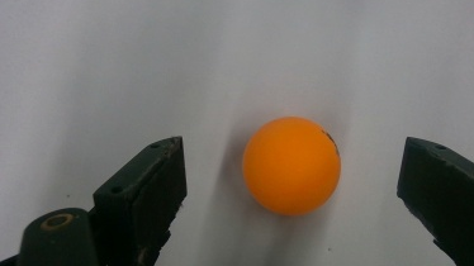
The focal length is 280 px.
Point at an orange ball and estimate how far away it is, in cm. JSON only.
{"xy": [292, 166], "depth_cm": 10.1}
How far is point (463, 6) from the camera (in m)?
0.148
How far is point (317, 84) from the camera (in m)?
0.142
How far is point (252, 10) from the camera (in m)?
0.143
